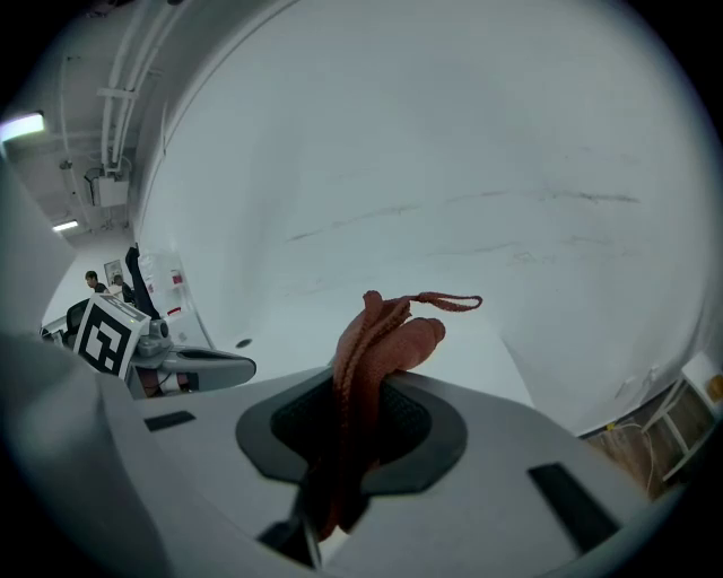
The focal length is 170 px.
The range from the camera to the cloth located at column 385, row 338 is 96 millimetres.
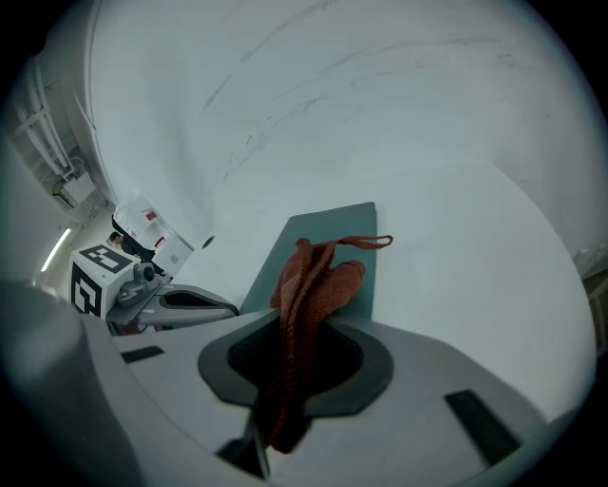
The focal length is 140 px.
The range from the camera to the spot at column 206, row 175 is 383 millimetres.
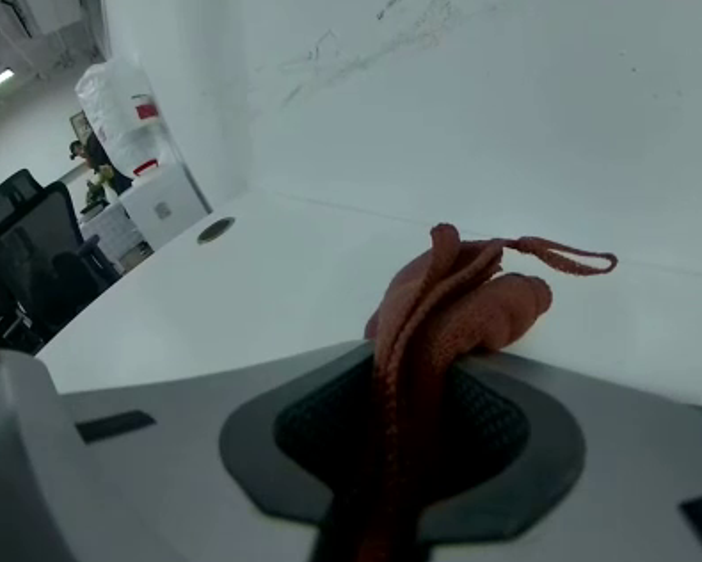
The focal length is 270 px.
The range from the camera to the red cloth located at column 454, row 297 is 95 millimetres.
